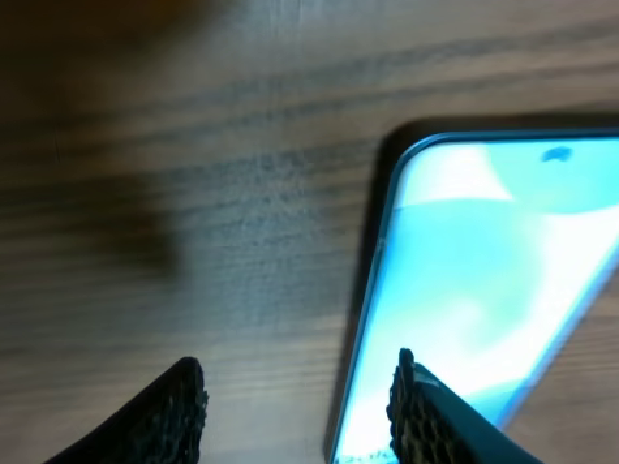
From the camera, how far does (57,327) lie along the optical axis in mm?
104

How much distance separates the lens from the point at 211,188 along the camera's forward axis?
0.090m

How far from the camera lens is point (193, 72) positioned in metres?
0.075

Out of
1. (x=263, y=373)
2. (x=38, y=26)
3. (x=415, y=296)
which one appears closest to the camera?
(x=38, y=26)

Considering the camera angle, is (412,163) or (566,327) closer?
(412,163)

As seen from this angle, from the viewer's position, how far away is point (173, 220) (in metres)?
0.093

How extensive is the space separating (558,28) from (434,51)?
27 millimetres

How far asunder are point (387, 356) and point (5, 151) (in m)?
0.109

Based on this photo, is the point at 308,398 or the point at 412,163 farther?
the point at 308,398

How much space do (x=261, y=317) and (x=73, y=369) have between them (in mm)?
53

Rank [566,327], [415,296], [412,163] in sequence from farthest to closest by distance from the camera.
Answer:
[566,327], [415,296], [412,163]

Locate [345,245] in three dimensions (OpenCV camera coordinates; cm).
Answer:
(0.9, 0.4, 10.9)

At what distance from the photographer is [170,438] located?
76mm

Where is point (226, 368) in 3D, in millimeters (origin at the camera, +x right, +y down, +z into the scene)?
(-25, 42, 129)

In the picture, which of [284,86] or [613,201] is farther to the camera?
[613,201]

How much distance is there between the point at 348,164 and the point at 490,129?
34mm

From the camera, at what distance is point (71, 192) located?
0.083 meters

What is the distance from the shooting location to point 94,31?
67 millimetres

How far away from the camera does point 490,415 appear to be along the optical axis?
6.82 inches

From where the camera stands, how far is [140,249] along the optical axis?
0.095 meters

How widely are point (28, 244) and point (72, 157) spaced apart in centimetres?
2.4

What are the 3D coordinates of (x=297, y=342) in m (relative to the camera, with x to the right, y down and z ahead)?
(-0.004, 0.033, 0.129)

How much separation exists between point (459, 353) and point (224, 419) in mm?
82
